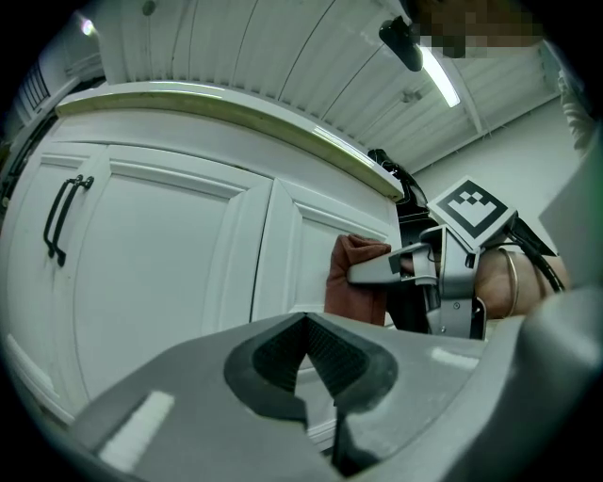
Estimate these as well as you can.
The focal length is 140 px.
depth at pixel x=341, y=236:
18.3 cm
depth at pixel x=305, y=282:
19.0 cm
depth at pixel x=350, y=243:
17.6 cm
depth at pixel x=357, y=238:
17.9 cm
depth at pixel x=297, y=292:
18.1 cm
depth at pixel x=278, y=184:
19.6 cm
